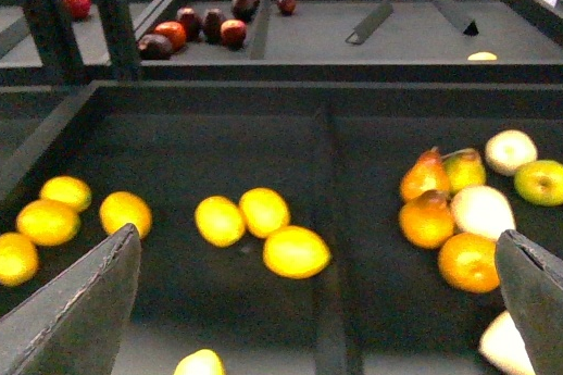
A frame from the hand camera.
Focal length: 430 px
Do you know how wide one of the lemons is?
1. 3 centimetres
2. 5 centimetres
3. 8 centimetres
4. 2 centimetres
3. 8 centimetres
